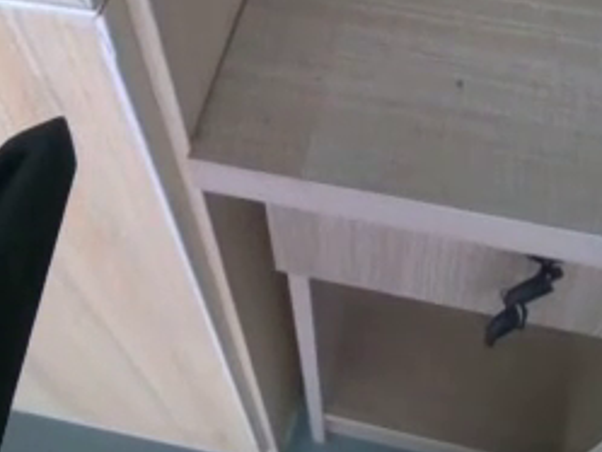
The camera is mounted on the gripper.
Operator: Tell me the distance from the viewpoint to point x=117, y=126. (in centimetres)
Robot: roughly 30.8 cm
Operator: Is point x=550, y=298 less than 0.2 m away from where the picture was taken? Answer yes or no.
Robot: no
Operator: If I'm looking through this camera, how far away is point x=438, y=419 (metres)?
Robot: roughly 0.841 m
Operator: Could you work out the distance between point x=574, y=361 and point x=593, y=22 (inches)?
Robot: roughly 21.3 in
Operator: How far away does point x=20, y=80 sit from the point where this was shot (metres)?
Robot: roughly 0.294 m
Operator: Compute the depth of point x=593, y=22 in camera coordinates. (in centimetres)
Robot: roughly 37.4 cm
